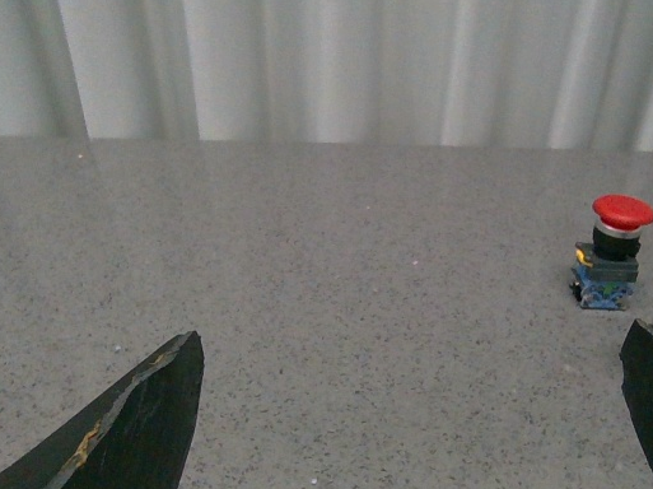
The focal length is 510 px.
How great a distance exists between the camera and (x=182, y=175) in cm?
58.1

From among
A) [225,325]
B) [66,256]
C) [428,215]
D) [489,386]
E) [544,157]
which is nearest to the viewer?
[489,386]

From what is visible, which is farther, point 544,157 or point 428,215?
point 544,157

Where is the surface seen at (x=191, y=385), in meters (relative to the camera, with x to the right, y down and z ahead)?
(-0.025, 0.026, 0.095)

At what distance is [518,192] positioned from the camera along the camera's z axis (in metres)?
0.526

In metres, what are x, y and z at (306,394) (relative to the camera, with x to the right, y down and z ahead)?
(-0.011, 0.084, 0.288)

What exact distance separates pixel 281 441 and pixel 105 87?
1.812ft

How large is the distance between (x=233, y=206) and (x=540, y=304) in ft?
0.974

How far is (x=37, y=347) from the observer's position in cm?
32.9

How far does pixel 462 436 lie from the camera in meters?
0.260

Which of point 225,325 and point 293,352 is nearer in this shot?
point 293,352

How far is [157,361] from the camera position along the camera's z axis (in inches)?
3.45

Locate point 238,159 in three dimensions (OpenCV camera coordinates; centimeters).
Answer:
(-10.6, -10.3, 62.3)

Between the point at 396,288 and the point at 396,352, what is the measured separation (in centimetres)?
7.0

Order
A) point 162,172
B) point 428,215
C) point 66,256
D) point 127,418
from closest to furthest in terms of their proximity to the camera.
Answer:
point 127,418 → point 66,256 → point 428,215 → point 162,172

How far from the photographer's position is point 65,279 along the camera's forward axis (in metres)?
0.396

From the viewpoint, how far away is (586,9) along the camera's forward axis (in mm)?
560

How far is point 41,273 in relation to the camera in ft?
1.325

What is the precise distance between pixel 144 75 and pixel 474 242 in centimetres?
47.6

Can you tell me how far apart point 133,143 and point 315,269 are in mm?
399

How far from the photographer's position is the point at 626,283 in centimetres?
33.4

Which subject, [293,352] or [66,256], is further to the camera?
[66,256]

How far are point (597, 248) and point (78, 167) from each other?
1.809 ft
